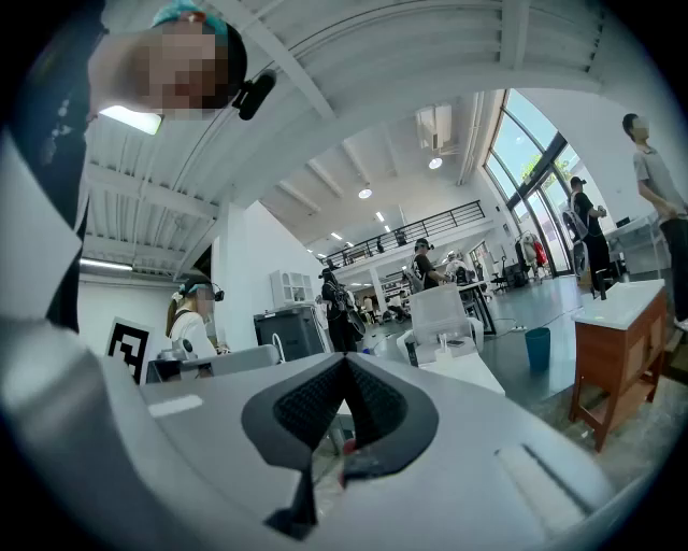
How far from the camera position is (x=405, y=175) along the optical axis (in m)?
6.122

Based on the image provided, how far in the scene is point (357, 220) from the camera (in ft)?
23.755

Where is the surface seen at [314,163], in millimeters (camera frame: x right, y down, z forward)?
(-1177, -3989, 5112)

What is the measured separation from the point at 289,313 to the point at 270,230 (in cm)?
249.2

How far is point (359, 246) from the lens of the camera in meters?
7.872

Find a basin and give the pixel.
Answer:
(624, 306)

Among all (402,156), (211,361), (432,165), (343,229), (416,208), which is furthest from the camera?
(343,229)

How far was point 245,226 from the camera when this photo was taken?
67.34 inches

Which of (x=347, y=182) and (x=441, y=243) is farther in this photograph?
(x=347, y=182)

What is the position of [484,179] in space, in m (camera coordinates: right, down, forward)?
(4.619, -3.205, 4.036)

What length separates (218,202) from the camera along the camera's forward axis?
1.741 m

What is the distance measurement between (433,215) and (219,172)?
21.474 feet

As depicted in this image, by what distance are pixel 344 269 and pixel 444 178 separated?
5.798m

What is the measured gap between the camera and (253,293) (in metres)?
2.466

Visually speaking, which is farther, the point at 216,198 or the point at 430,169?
the point at 430,169

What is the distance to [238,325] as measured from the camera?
1353 mm

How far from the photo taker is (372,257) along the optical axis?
668.5cm

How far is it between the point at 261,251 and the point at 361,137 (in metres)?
4.704

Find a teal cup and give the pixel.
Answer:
(538,349)
